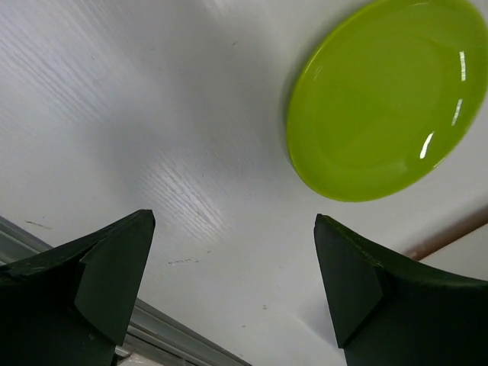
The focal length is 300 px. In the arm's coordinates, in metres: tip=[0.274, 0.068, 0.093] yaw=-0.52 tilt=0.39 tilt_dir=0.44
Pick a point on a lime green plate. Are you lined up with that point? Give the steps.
Lime green plate: at (389, 94)
Spot straight below the gripper: (210, 148)
Gap right in the image ≈ 0.132 m
Gap up in the image ≈ 0.034 m
Image right, in the arm's axes = (cos(yaw), sin(yaw)) = (cos(-0.52), sin(-0.52)) = (0.868, -0.497)
Image up, in the arm's axes = (-sin(yaw), cos(yaw)) = (0.497, 0.868)
Move = gap right × image right + gap up × image up = 0.132 × (0.868, -0.497) + 0.034 × (0.497, 0.868) = (0.131, -0.036) m
New position = tip + move = (0.274, 0.068) + (0.131, -0.036) = (0.405, 0.032) m
Distance to move = √(0.131² + (-0.036)²) = 0.136 m
Lined up (within 0.02 m)? 0.136 ≥ 0.02, so no
